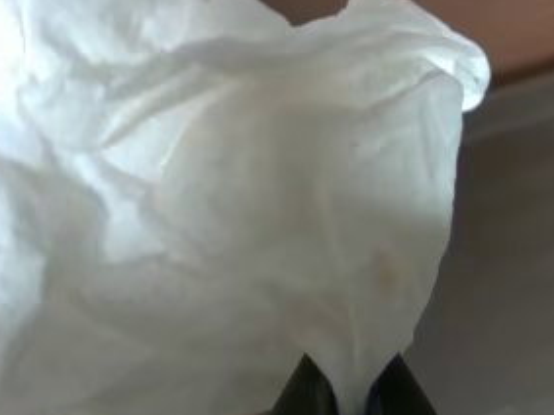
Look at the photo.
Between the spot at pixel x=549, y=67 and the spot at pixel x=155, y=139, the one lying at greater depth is the spot at pixel x=549, y=67.
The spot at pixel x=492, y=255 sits 25.2 cm from the camera.
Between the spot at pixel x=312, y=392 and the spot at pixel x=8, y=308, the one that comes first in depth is the spot at pixel x=312, y=392.
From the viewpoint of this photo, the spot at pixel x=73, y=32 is 19.1 cm away.
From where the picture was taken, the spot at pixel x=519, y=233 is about 25.1 cm away.
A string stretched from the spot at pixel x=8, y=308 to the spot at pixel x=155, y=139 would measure 6.8 cm.
